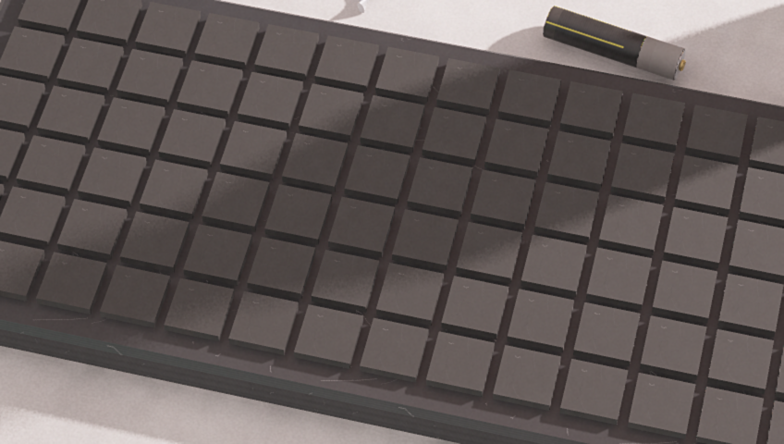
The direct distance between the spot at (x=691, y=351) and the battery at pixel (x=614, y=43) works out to 11.6 centimeters.
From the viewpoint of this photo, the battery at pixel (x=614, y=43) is 70.2 centimeters away.
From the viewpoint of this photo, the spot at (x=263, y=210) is 66.3 centimeters away.
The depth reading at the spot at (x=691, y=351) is 63.2 centimeters.
